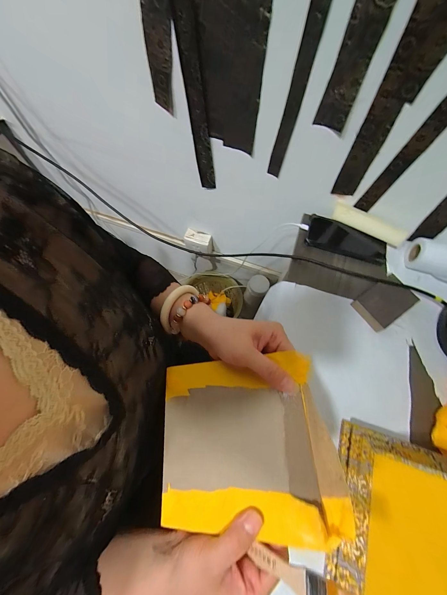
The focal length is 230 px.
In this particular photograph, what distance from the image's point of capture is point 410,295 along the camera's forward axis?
16.69 inches

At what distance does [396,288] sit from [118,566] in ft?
1.84

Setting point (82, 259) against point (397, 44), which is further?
point (397, 44)

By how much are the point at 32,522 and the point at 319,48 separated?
0.58 meters

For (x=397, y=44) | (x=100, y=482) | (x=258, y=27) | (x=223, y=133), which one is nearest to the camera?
(x=100, y=482)

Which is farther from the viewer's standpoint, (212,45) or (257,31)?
(212,45)

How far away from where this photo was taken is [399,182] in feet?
1.38

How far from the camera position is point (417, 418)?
37.7cm

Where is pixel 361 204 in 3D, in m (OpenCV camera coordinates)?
(0.287, -0.194, 0.479)

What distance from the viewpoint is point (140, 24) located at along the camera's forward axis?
14.32 inches

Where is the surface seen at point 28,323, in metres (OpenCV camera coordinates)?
(-0.144, 0.020, 0.171)

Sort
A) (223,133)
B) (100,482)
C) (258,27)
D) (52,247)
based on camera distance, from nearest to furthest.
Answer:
(52,247)
(100,482)
(258,27)
(223,133)

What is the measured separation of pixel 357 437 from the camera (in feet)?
1.11

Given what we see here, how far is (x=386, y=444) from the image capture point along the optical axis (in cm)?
33.0

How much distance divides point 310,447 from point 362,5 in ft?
1.57

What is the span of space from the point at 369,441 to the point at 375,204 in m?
0.43

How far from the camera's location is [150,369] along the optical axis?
27.5cm

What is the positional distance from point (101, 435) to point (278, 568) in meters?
0.20

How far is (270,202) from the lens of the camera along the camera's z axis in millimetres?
557

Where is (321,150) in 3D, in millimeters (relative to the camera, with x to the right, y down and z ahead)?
(177, -265, 417)

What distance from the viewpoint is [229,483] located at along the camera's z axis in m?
0.24

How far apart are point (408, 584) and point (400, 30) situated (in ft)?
2.06

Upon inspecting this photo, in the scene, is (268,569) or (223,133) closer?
(268,569)
